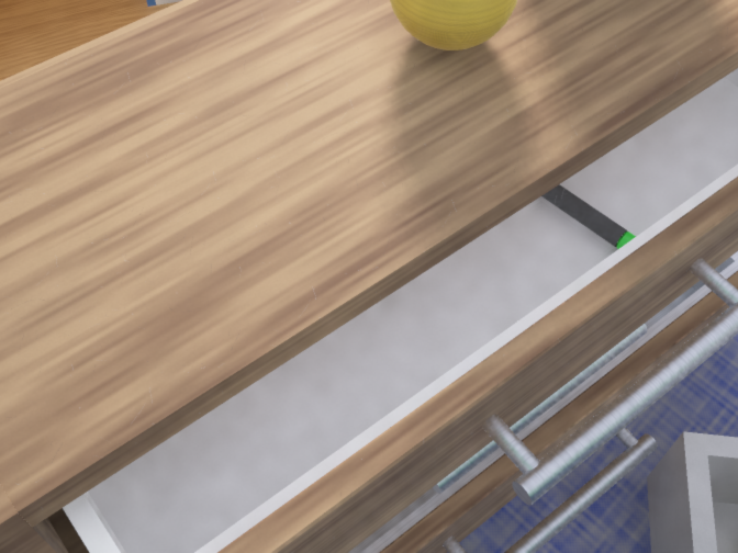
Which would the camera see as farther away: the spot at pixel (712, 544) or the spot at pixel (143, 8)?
spot at pixel (143, 8)
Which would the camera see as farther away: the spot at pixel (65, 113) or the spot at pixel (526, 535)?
spot at pixel (526, 535)
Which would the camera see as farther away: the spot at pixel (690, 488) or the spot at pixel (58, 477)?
spot at pixel (690, 488)
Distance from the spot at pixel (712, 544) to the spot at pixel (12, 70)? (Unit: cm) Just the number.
113.4
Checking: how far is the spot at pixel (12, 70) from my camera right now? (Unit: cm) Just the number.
126.5
